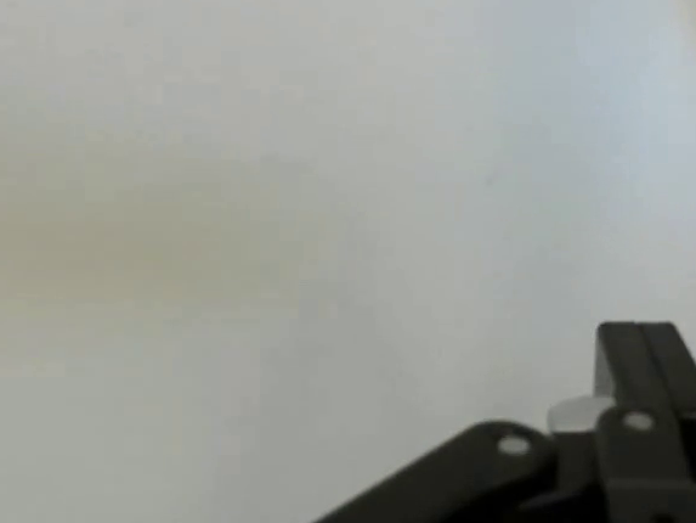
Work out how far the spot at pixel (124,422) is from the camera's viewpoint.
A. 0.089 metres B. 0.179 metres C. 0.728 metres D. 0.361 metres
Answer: B
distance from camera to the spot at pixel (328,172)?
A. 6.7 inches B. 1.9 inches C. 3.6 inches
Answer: A
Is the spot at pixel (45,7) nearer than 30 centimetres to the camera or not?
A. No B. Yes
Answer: B
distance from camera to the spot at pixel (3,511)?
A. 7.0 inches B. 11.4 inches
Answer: A
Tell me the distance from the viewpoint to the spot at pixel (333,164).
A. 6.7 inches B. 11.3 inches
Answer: A
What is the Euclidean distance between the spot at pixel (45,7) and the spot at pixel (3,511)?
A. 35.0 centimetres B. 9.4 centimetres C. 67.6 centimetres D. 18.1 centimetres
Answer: B
